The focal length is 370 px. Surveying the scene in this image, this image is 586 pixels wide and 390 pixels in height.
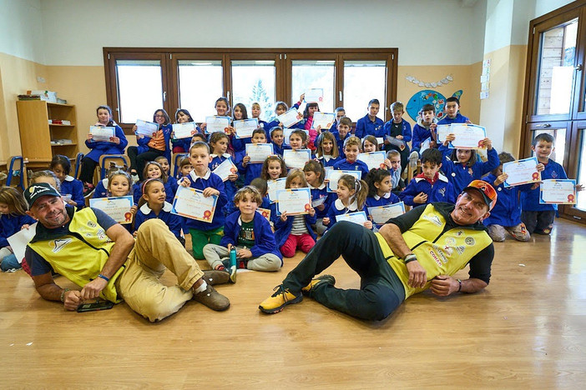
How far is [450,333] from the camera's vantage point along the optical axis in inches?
78.2

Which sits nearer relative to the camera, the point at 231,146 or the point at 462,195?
the point at 462,195

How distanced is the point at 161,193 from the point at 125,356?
5.44 feet

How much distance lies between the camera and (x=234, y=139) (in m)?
5.01

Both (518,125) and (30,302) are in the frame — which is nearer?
(30,302)

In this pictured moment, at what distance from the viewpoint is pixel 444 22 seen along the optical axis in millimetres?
7199

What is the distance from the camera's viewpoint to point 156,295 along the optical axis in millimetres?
2119

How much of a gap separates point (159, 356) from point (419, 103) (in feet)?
22.6

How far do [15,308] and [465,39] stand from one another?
7.97 metres

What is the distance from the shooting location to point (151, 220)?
7.05ft

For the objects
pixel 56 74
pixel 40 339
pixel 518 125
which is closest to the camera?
pixel 40 339

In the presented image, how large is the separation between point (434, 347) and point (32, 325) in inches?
86.0

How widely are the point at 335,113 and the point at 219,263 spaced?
3.16 metres

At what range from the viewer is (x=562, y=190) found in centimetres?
393

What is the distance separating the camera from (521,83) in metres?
5.75

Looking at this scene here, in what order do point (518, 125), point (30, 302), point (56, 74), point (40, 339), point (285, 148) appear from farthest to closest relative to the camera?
point (56, 74), point (518, 125), point (285, 148), point (30, 302), point (40, 339)

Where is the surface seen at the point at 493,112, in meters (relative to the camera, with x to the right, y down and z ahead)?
(3.27, -1.35, 6.10)

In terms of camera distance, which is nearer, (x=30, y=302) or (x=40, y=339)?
(x=40, y=339)

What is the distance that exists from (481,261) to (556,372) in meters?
0.78

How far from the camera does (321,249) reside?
2.12 meters

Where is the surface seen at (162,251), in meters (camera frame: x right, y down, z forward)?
(-0.74, 0.32, 2.12)

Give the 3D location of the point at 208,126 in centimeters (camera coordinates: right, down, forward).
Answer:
(-110, -89, 484)

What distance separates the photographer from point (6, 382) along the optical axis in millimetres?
1609
